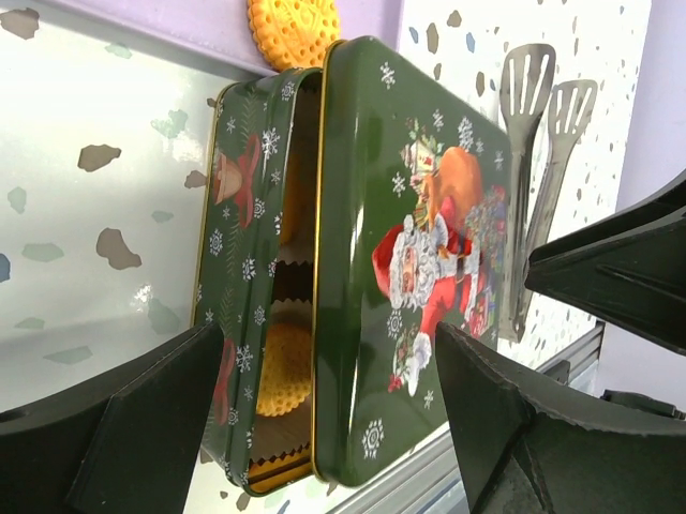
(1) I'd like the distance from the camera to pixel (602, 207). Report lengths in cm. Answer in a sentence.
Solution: The depth of pixel (602, 207) is 64.1 cm.
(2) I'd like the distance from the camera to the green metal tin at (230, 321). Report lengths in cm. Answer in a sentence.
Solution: The depth of the green metal tin at (230, 321) is 16.6 cm.
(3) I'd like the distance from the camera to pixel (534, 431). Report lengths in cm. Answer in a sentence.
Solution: The depth of pixel (534, 431) is 7.1 cm.
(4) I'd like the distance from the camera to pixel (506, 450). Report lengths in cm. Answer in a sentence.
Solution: The depth of pixel (506, 450) is 8.3 cm.
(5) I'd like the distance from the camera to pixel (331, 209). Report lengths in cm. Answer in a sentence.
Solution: The depth of pixel (331, 209) is 14.9 cm.
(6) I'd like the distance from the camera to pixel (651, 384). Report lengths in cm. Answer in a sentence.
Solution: The depth of pixel (651, 384) is 71.1 cm.
